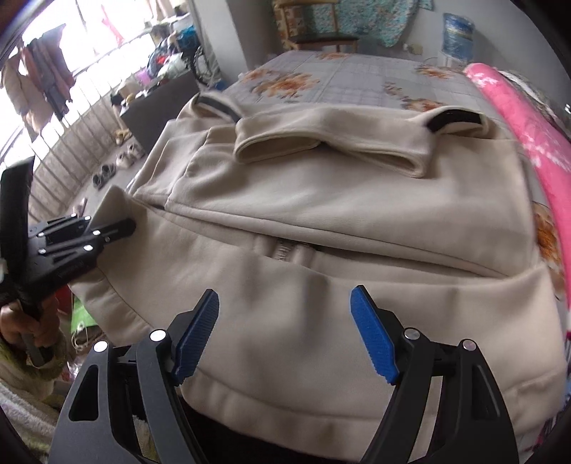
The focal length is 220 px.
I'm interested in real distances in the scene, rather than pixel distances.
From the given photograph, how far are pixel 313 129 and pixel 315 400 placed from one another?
0.200m

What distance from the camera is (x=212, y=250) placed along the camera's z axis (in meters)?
0.158

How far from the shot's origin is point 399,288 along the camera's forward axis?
11.7 centimetres

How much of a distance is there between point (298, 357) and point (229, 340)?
44 mm

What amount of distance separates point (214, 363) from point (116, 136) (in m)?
2.529

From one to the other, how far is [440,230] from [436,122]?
4.77 inches

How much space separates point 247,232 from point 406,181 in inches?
5.26

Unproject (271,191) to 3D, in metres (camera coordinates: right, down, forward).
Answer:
(-0.009, -0.037, 0.177)

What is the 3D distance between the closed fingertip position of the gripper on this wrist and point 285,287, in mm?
6

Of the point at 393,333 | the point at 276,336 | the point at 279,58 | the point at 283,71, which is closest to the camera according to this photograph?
the point at 393,333

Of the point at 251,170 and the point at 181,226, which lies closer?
the point at 181,226

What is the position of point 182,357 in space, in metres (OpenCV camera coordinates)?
(-0.036, 0.044, 0.065)

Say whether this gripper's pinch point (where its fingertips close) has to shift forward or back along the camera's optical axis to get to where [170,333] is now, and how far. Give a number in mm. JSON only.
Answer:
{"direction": "back", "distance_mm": 54}

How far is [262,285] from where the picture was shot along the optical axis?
0.138 metres

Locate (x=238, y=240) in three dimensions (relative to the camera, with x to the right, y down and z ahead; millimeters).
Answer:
(-32, 3, 159)

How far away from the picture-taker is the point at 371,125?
0.574 ft

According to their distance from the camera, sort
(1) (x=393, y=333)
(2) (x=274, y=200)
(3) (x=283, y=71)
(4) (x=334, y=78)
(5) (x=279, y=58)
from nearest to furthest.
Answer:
(1) (x=393, y=333) < (2) (x=274, y=200) < (4) (x=334, y=78) < (3) (x=283, y=71) < (5) (x=279, y=58)

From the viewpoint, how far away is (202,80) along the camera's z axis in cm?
157.7

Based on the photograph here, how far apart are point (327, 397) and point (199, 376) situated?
0.081m

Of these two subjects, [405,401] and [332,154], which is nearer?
[405,401]

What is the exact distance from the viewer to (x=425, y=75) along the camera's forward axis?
317 mm

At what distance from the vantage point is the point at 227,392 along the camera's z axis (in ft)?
0.354

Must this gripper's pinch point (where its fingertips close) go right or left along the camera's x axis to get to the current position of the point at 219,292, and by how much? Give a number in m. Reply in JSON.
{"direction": "left", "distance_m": 0.044}

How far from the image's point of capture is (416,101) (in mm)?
253

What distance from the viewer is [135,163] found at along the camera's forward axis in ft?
4.283

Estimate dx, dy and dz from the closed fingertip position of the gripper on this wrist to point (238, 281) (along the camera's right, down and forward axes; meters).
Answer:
(-0.030, -0.006, 0.013)

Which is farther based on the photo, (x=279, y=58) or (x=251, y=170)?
(x=279, y=58)
